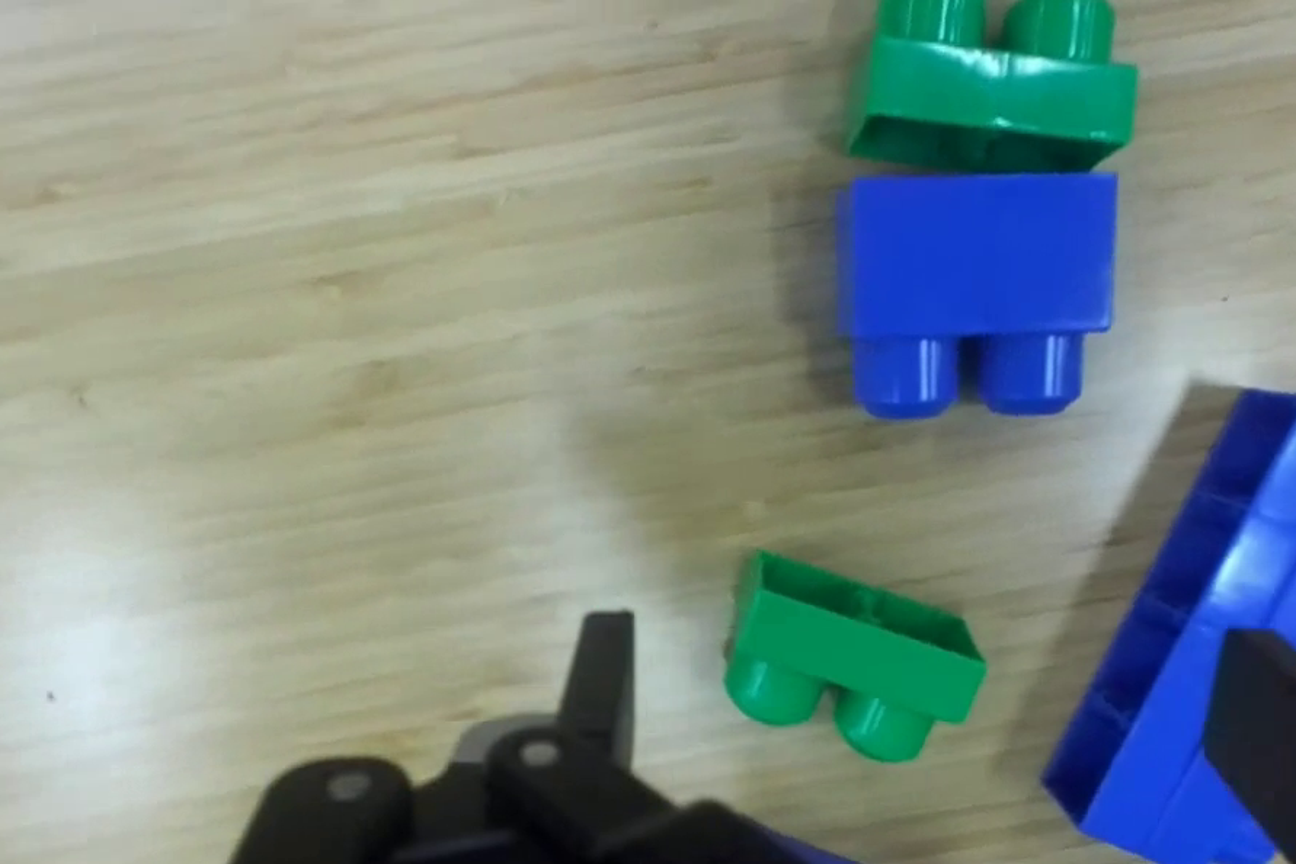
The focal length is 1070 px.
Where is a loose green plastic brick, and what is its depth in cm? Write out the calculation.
Position in the image: (994, 102)
Endpoints: (863, 86), (1136, 86)
Apparent size = 1136 - 863 = 273 px
Real size ≈ 6.4 cm
Depth = focal length × real size / apparent size = 1070 × 6.4 / 273 = 25.1 cm
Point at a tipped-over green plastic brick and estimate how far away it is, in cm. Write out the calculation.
Position in the image: (856, 648)
Endpoints: (732, 626), (972, 706)
Apparent size = √((972 - 732)² + (706 - 626)²) = 253 px
Real size ≈ 6.5 cm
Depth = focal length × real size / apparent size = 1070 × 6.5 / 253 = 27.5 cm
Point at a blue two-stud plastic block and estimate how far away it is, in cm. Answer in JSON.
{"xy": [981, 262], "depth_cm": 25.5}
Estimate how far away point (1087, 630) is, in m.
0.31
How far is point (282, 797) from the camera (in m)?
0.10
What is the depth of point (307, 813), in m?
0.10
